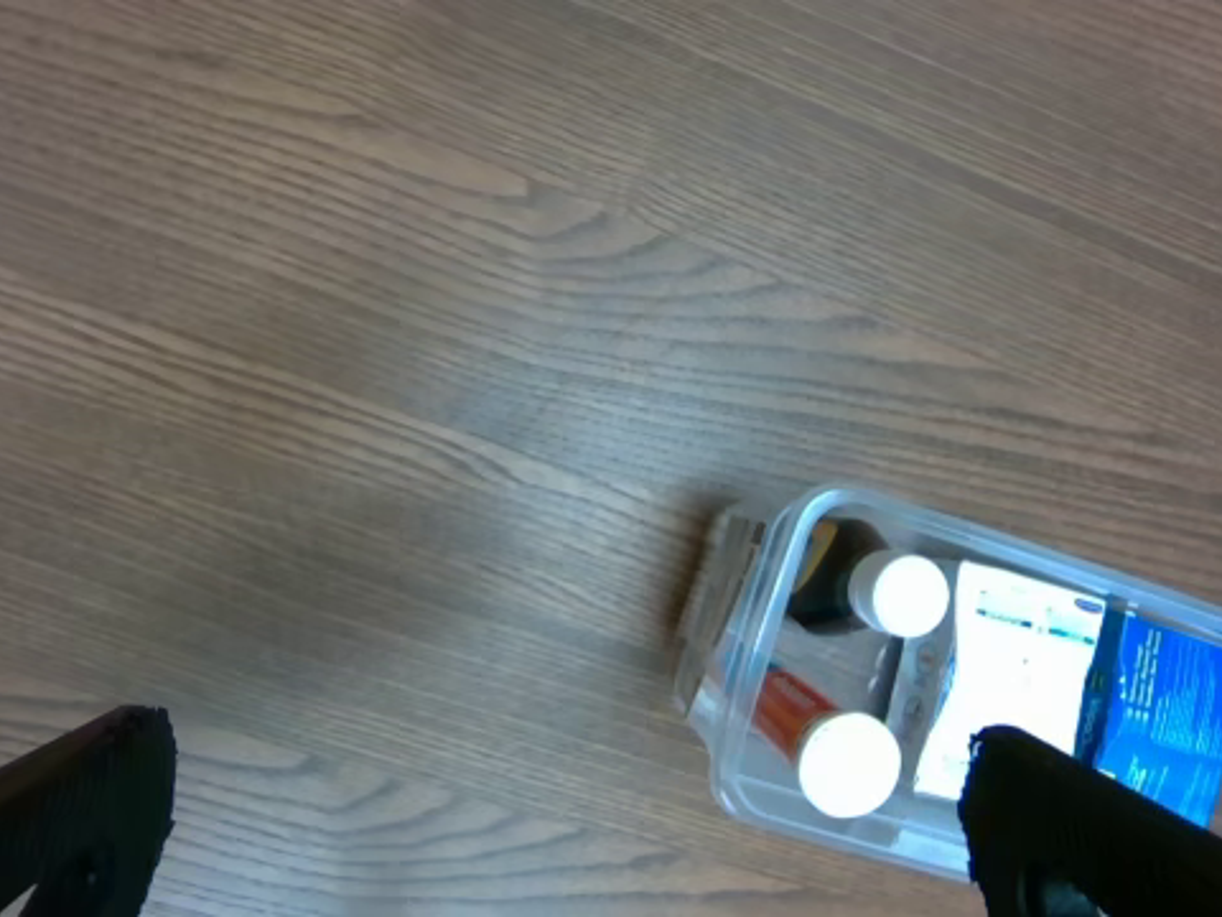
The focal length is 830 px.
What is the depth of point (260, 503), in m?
0.369
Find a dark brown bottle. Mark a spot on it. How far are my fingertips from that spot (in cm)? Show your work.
Where the fingertips would meet: at (558, 753), depth ≈ 9.5 cm
Dark brown bottle: at (849, 538), depth ≈ 33.8 cm
Forward = object depth − fingertip depth = 33.8 − 9.5 = 24.3 cm
Right of the fingertips ≈ 11.6 cm
Down from the fingertips ≈ -0.2 cm
Total distance = √(forward² + right² + down²) = √(24.3² + 11.6² + (-0.2)²) = 26.9 cm
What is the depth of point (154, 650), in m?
0.363
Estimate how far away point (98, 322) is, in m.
0.357
